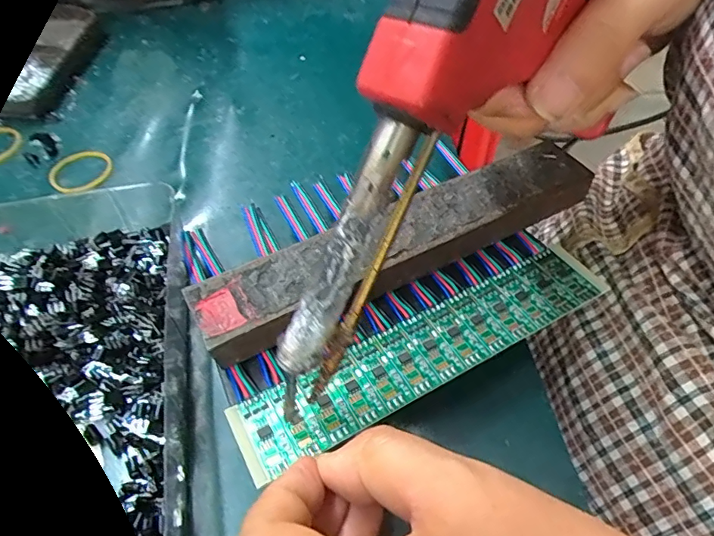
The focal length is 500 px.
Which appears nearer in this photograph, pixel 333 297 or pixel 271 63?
pixel 333 297

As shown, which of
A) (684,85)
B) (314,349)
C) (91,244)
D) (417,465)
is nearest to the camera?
(417,465)

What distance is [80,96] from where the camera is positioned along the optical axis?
330 millimetres

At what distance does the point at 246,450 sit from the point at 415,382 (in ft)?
0.219

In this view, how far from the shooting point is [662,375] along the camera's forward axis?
0.203 m

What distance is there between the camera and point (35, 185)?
0.926 feet

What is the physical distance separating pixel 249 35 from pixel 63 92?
138mm

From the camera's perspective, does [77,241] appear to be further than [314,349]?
Yes

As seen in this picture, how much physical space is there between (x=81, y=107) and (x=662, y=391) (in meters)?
0.359

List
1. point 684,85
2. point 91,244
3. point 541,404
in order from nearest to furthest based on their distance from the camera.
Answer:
point 684,85
point 541,404
point 91,244

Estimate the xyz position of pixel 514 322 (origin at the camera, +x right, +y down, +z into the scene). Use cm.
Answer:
(6.6, 2.3, 20.9)

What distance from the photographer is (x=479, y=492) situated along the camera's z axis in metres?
0.125

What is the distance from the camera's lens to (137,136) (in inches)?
12.18

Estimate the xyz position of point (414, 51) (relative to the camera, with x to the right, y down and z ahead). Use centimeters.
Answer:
(1.5, -5.7, 13.3)

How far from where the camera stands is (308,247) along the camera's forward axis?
209 millimetres

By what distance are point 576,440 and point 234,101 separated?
279mm

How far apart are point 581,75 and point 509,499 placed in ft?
0.435

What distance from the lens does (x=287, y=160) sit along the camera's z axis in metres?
0.297

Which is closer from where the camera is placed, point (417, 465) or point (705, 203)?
point (417, 465)

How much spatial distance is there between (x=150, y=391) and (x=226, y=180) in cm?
13.1

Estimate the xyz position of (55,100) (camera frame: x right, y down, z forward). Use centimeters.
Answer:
(-19.8, -11.0, 33.1)

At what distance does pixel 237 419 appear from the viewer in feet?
0.610

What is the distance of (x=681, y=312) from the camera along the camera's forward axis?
0.720ft
